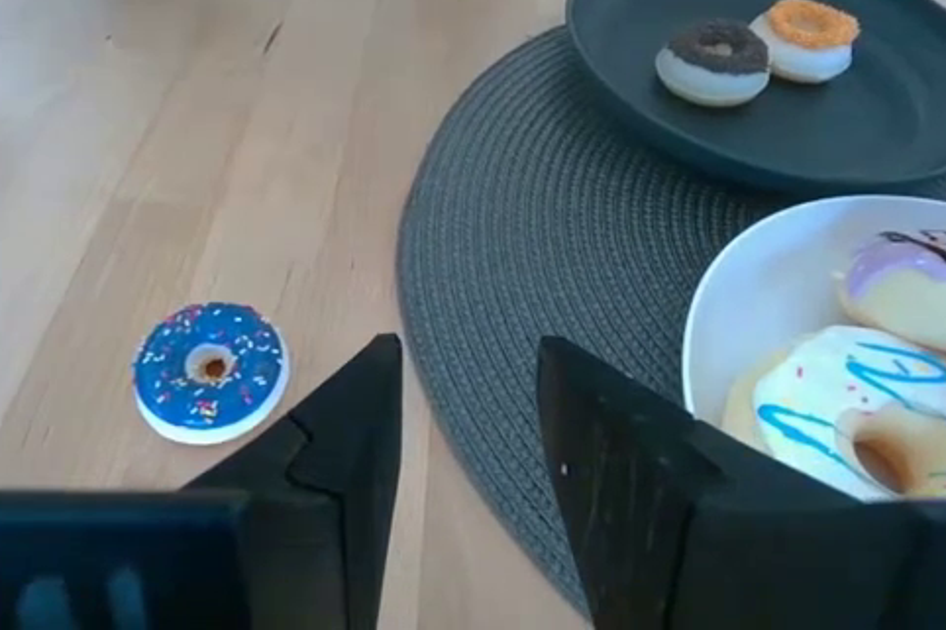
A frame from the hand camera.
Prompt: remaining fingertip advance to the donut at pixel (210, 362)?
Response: approx. 8.5 centimeters

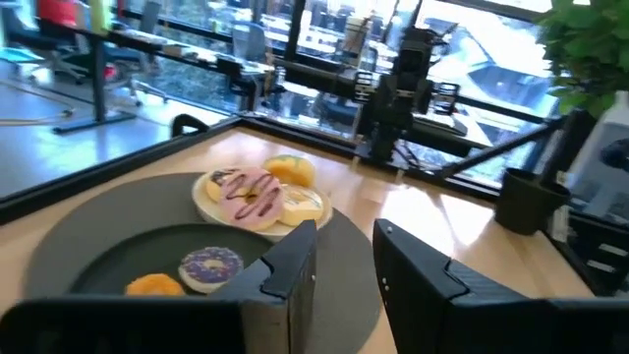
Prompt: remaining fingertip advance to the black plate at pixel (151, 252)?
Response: approx. 16.6 centimeters

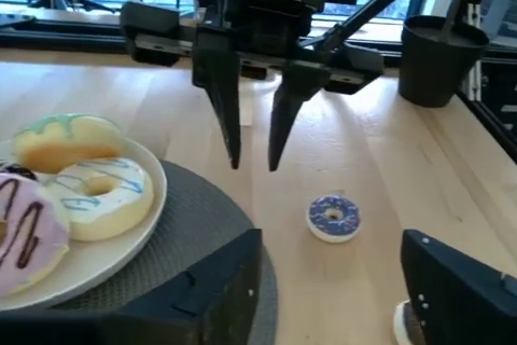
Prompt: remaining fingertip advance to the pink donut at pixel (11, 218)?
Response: approx. 10.9 centimeters

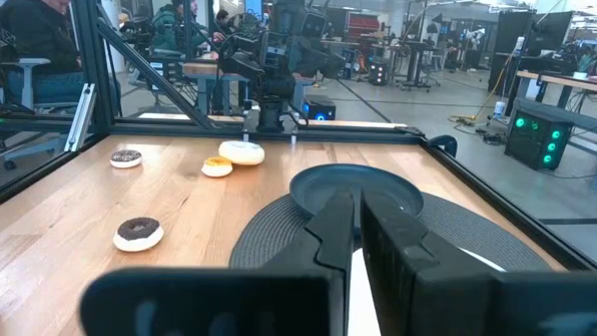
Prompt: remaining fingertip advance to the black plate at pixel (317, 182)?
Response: approx. 36.8 centimeters

